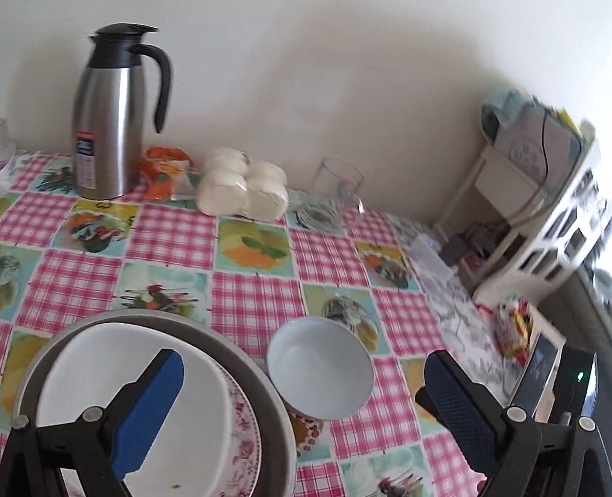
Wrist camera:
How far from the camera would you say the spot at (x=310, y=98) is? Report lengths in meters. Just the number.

0.522

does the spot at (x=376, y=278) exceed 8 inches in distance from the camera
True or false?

true

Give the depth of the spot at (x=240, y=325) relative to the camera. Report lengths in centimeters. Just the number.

33.0

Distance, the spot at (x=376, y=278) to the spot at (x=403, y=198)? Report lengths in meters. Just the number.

0.317

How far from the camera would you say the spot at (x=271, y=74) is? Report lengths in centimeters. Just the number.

47.6

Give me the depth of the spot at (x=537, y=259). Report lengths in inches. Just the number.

21.4

